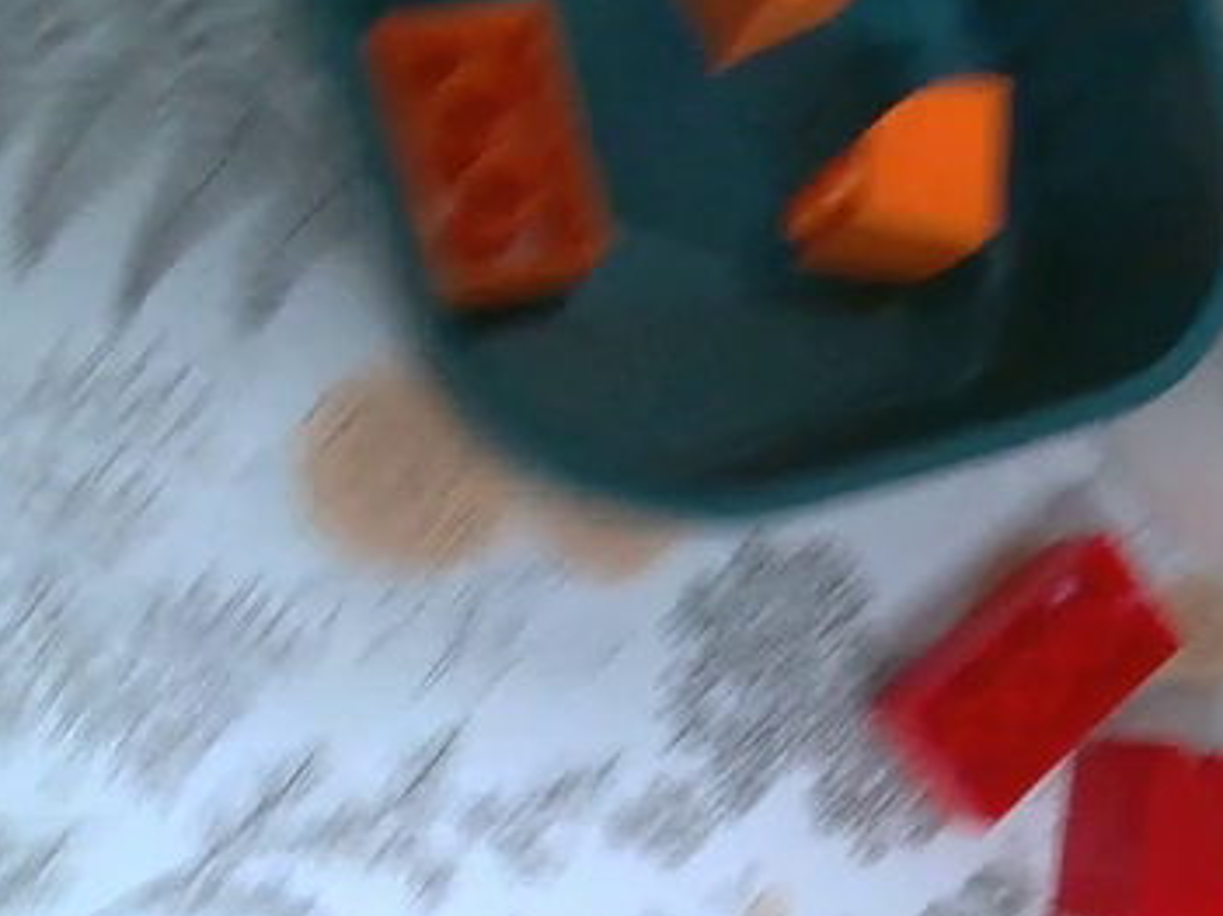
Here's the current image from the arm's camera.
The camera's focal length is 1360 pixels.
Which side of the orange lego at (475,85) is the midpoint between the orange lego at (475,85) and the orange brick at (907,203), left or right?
right

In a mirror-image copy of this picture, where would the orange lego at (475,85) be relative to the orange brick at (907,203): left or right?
right

